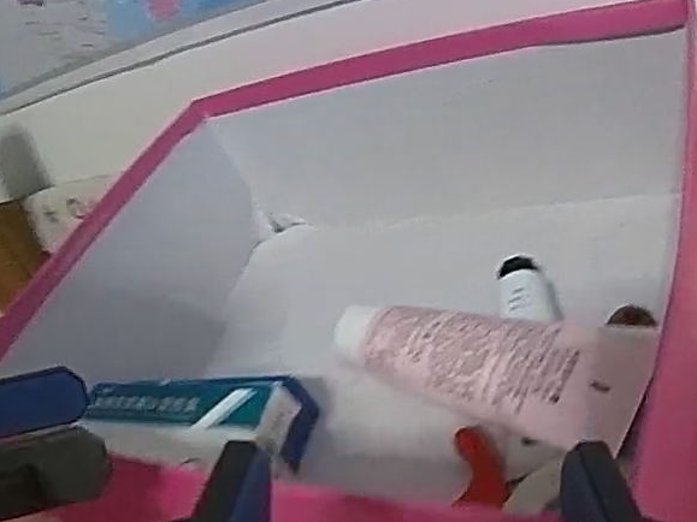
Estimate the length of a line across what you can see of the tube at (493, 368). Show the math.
Actual size: about 3.9 cm
Edges: (488, 423), (498, 319)
Size in the image = sqrt((498 - 488)^2 + (423 - 319)^2) = 104 px
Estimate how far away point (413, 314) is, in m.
0.303
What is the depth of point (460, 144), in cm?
37.5
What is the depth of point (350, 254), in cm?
41.8
